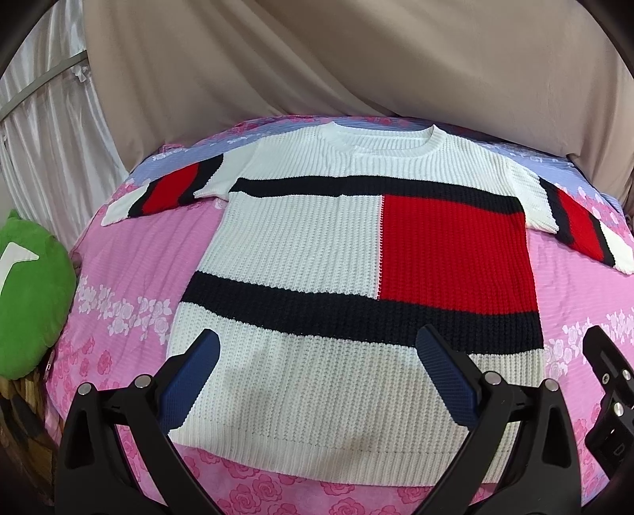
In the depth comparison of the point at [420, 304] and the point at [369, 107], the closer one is the point at [420, 304].
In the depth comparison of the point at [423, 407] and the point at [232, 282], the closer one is the point at [423, 407].
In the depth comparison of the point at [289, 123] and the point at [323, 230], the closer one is the point at [323, 230].
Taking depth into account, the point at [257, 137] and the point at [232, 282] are 37.9 centimeters apart.
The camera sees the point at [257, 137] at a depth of 49.3 centimeters.
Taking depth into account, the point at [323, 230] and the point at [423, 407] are 22.2 centimeters apart.
